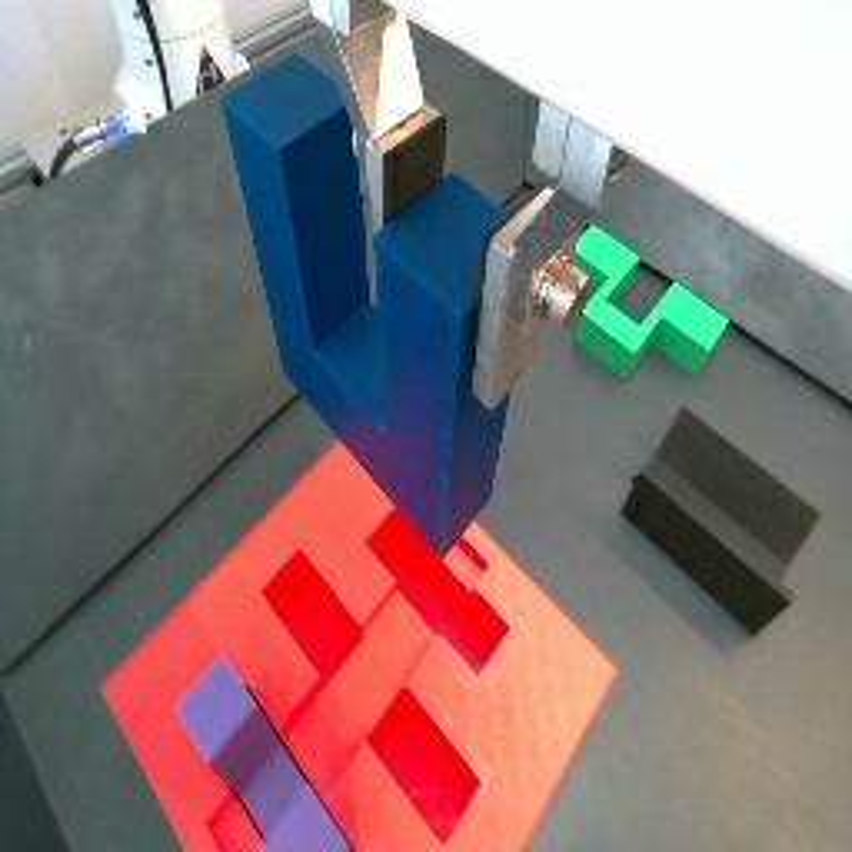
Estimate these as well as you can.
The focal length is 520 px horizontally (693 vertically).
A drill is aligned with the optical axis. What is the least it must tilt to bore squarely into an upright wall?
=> Approx. 52°.
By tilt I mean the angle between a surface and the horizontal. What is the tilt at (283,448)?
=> Approx. 0°.
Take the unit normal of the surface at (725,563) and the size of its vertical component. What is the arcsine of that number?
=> Approx. 0°.
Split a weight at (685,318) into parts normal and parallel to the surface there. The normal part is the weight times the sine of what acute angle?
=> Approx. 88°.
